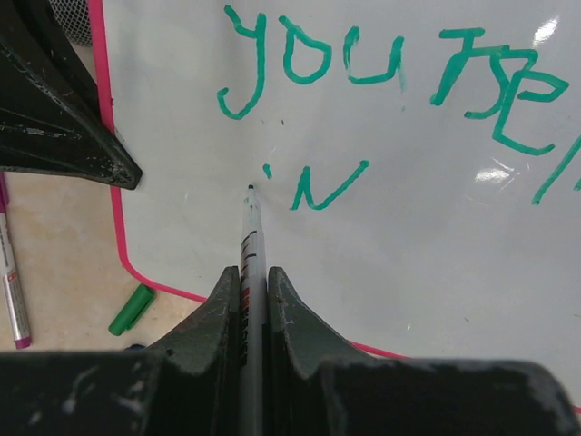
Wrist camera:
**closest to cam between the marker at (251, 232) and the spot at pixel (42, 333)?**
marker at (251, 232)

**the camera and the spot at pixel (530, 46) less than 6.4cm apart?**
No.

**Can you measure the green cap at (131, 309) to the marker at (251, 232) (centimetres)? Leave out the unit.**
15.9

**Depth-wise, the green cap at (131, 309) or the whiteboard at (447, 273): which comes first?**
whiteboard

**Which is farther from the spot the photo was taken from, the spot at pixel (361, 40) or the spot at pixel (157, 101)?**
spot at pixel (157, 101)

**How far does the camera sit from the spot at pixel (77, 111) (centimetres)? Leave out the unit.**
17.0

